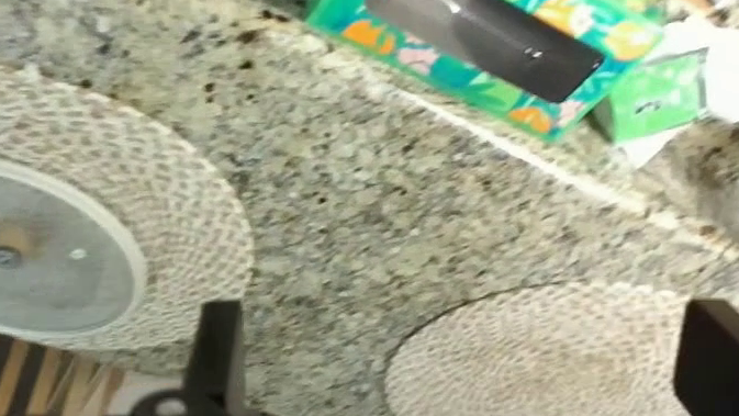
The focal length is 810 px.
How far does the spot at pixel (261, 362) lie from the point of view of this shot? 87.2 centimetres
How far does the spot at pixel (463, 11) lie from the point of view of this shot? 56.9 centimetres
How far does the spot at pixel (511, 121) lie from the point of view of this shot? 63.9 centimetres
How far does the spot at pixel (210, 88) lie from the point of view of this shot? 58.9 centimetres
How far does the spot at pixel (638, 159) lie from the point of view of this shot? 74.0 centimetres
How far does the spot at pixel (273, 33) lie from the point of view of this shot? 55.8 centimetres
